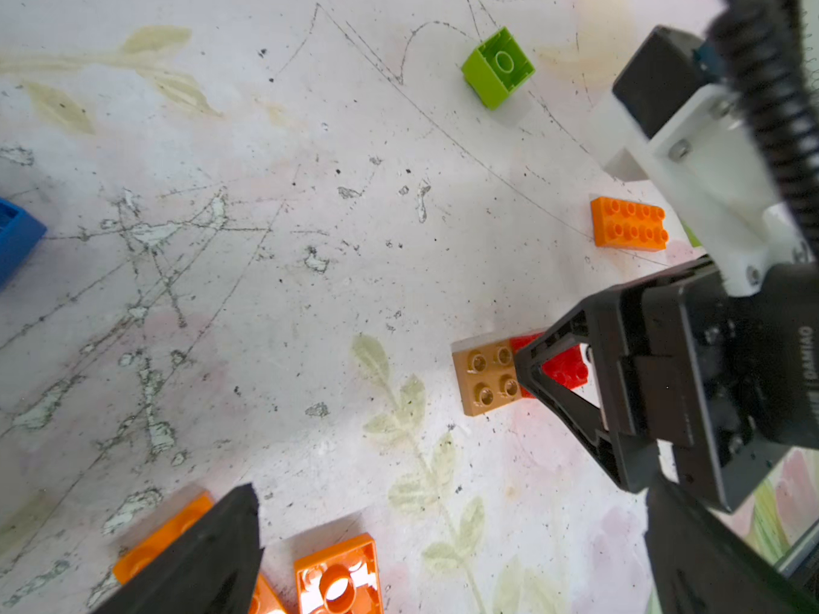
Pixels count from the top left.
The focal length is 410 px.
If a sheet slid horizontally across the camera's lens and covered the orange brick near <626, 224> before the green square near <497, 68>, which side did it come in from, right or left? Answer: right
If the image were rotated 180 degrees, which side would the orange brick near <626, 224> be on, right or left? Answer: left
